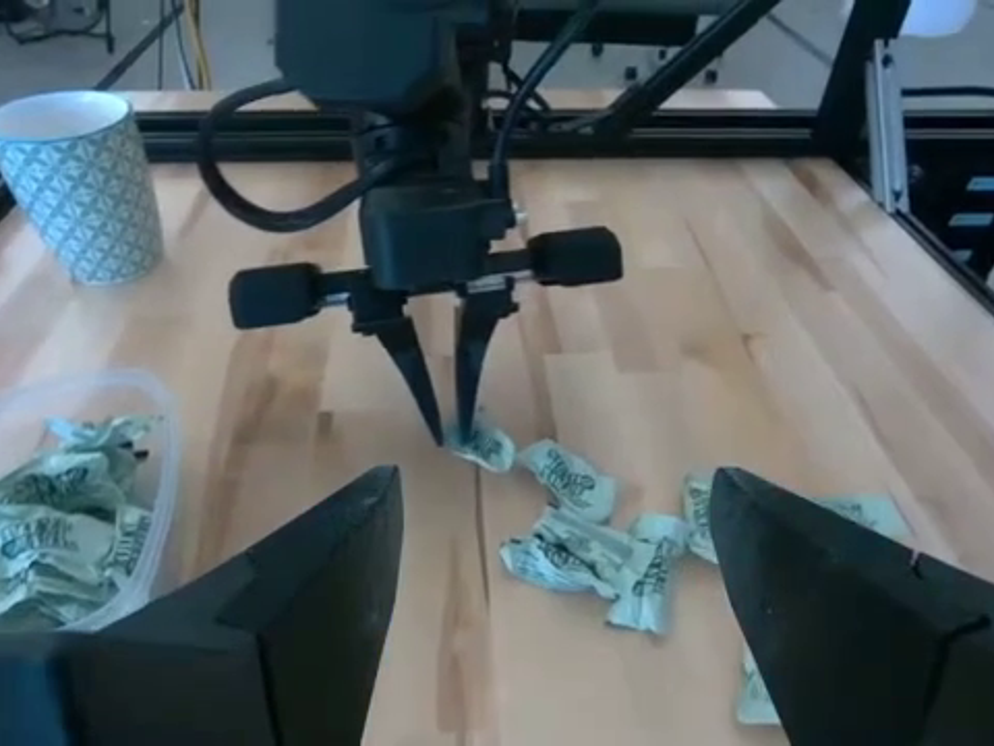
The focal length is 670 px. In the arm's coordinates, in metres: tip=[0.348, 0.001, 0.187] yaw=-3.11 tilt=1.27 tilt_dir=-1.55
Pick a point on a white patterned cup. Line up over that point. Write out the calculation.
White patterned cup: pixel (75, 183)
Spot straight below the gripper: below the picture
Offset right in the picture: about -0.264 m
Offset up in the picture: about 0.316 m
Picture right, in the arm's axes = (cos(yaw), sin(yaw)) = (cos(-3.11), sin(-3.11)) = (-1.000, -0.032)
Picture up, in the arm's axes = (-sin(yaw), cos(yaw)) = (0.032, -1.000)
Move = offset right * picture right + offset up * picture up = -0.264 * (-1.000, -0.032) + 0.316 * (0.032, -1.000) = (0.274, -0.308) m
New position = tip + move = (0.348, 0.001) + (0.274, -0.308) = (0.622, -0.307) m
Distance to move = sqrt(0.274^2 + (-0.308)^2) = 0.412 m
Lined up before the move (within 0.02 m)? 0.412 >= 0.02, so no
